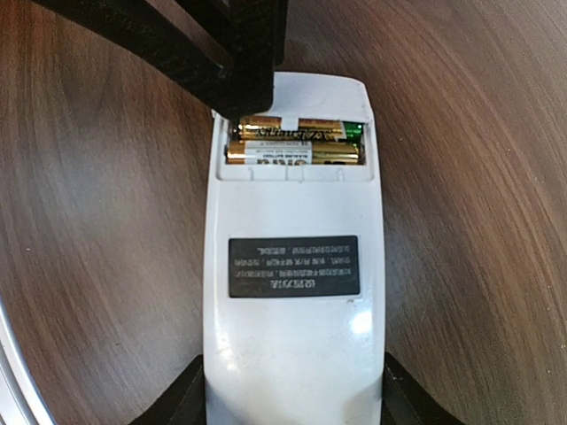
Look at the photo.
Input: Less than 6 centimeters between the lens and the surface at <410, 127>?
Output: no
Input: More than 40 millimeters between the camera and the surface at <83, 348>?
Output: yes
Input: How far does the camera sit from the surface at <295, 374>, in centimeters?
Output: ~7.5 centimeters
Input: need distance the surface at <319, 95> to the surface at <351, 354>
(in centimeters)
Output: ~8.2 centimeters
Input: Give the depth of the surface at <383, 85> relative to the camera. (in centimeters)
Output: ~11.8 centimeters
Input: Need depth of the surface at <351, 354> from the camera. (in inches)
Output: ~3.0 inches
